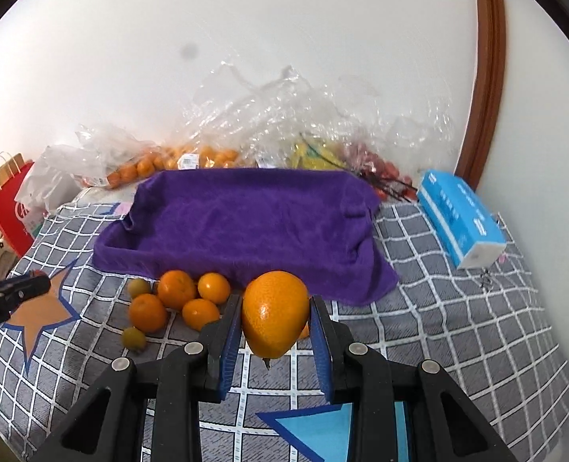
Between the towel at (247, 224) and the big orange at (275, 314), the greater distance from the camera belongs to the towel.
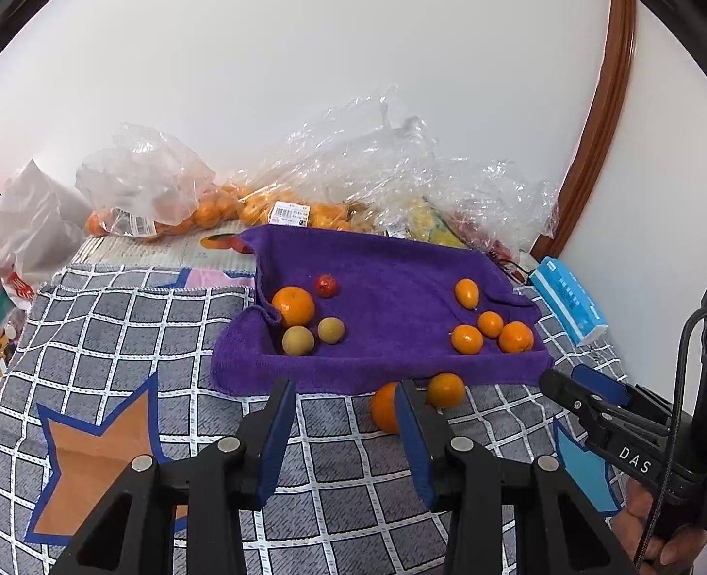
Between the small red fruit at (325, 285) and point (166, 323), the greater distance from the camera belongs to the small red fruit at (325, 285).
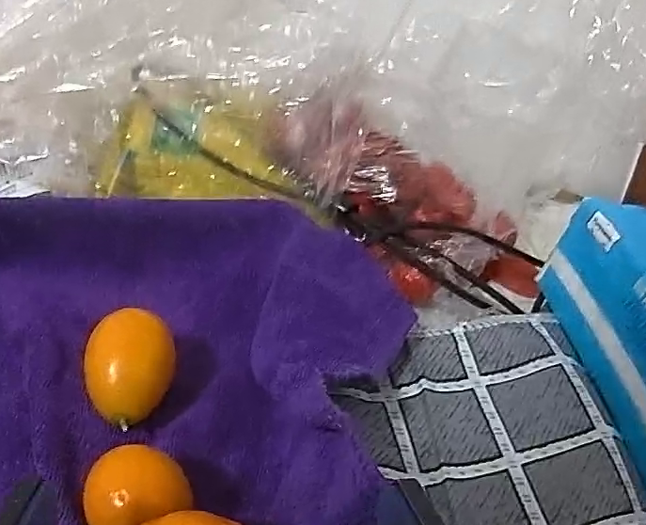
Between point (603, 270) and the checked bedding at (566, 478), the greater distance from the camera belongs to point (603, 270).
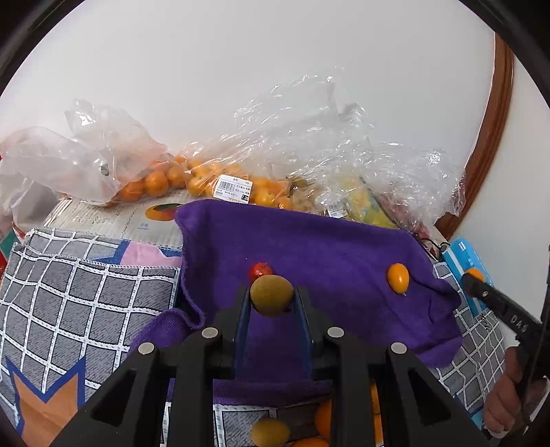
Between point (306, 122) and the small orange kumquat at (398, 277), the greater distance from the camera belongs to point (306, 122).
